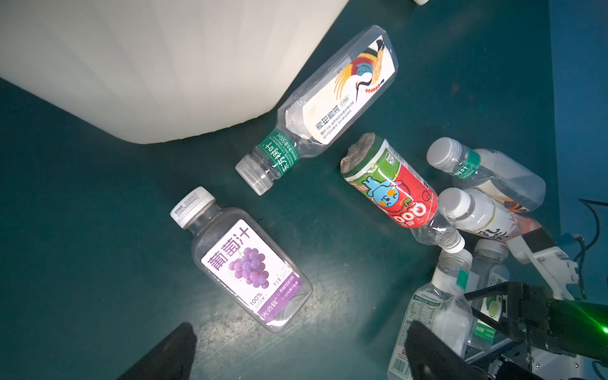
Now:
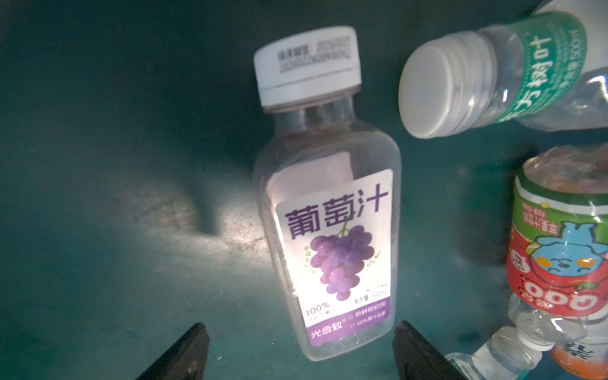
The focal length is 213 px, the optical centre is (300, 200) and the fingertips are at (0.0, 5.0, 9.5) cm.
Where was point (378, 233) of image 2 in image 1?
[259, 246]
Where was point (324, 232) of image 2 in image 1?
[231, 259]
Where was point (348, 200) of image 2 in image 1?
[231, 241]
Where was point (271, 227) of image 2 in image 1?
[205, 269]
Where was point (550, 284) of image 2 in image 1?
[397, 211]
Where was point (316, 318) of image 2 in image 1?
[258, 304]
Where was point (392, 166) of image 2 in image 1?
[241, 217]
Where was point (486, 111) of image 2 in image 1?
[268, 176]
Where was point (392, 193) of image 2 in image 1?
[250, 227]
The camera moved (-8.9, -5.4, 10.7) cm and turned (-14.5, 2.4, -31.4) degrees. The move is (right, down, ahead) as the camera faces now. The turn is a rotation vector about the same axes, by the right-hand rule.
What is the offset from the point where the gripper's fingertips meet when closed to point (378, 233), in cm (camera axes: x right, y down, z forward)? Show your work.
In image 1: (259, 246)
Lens distortion: small
With the camera's turn undone = (259, 246) rotated by (14.5, -2.4, 31.4) degrees = (247, 164)
Disparity in x = 247 - 378 = -131 px
Pixels from centre = 247 - 300 = -53 px
Depth = (focal length · move right - pixels from centre · move ahead) / disparity = (213 · (-8.9) - (-53) · 10.7) / (-131) = (-1895.7 - (-567.1)) / (-131) = -1328.6 / (-131) = 10.1 cm
Right of the camera = (x - centre x) · depth / focal length = (378 - 300) · 10.1 / 213 = 3.7 cm
Down from the camera = (y - centre y) · depth / focal length = (233 - 200) · 10.1 / 213 = 1.6 cm
Offset = (right, down, depth) - fingertips = (3.7, 1.6, 10.1) - (0.0, 5.0, 9.5) = (3.7, -3.4, 0.6) cm
Between the fingers? no
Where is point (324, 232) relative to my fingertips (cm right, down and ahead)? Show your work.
In image 1: (231, 259)
Lens distortion: small
With the camera's turn undone = (231, 259) rotated by (14.5, -2.4, 31.4) degrees = (216, 160)
Disparity in x = 216 - 324 = -108 px
Pixels from centre = 216 - 300 = -84 px
Depth = (focal length · move right - pixels from centre · move ahead) / disparity = (213 · (-8.9) - (-84) · 10.7) / (-108) = (-1895.7 - (-898.8)) / (-108) = -996.9 / (-108) = 9.2 cm
Right of the camera = (x - centre x) · depth / focal length = (324 - 300) · 9.2 / 213 = 1.0 cm
Down from the camera = (y - centre y) · depth / focal length = (232 - 200) · 9.2 / 213 = 1.4 cm
Offset = (right, down, depth) - fingertips = (1.0, 1.4, 9.2) - (0.0, 5.0, 9.5) = (1.0, -3.6, -0.3) cm
Between the fingers? no
